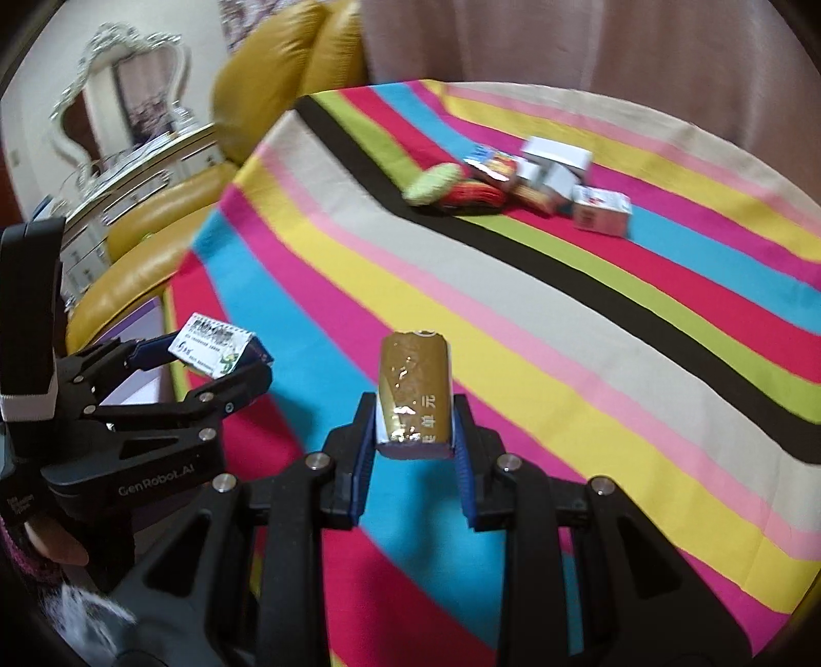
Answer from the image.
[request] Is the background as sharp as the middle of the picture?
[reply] No, the background looks somewhat soft and blurry.
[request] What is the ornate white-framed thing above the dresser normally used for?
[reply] Looking at your reflection
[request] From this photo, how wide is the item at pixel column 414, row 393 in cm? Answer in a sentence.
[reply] It measures about 2.6 centimeters.
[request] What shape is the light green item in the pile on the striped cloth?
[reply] Oval
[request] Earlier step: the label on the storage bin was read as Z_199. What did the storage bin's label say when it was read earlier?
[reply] Z_199
